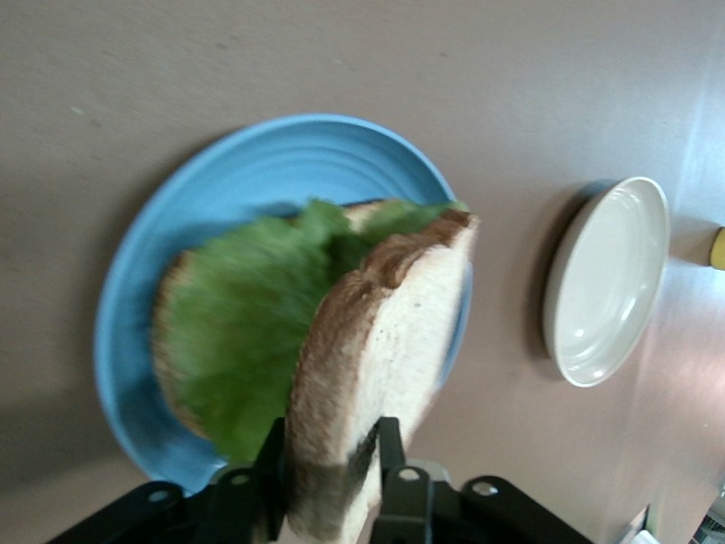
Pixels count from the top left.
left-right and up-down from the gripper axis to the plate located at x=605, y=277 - 0.25m to the right and 0.04m up
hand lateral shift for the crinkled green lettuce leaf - 0.04m to the left
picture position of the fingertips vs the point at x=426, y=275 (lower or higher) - lower
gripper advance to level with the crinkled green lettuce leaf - 0.02m
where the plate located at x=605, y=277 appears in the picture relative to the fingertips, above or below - above
